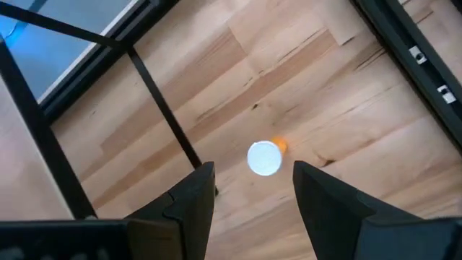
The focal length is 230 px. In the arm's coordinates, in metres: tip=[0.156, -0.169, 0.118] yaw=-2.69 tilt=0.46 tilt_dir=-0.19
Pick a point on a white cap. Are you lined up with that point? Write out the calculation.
White cap: pixel (263, 154)
Where the gripper would land: (296, 137)
Gap right in the picture ≈ -0.016 m
Gap up in the picture ≈ -0.007 m
Picture right, in the arm's axes = (cos(yaw), sin(yaw)) = (cos(-2.69), sin(-2.69)) = (-0.900, -0.436)
Picture up, in the arm's axes = (-sin(yaw), cos(yaw)) = (0.436, -0.900)
Move = gap right · picture right + gap up · picture up = -0.016 · (-0.900, -0.436) + (-0.007) · (0.436, -0.900) = (0.011, 0.013) m
New position = tip + move = (0.156, -0.169) + (0.011, 0.013) = (0.167, -0.156) m
Distance to move = √(0.011² + 0.013²) = 0.017 m
Lined up (within 0.02 m)? 0.017 < 0.02, so yes
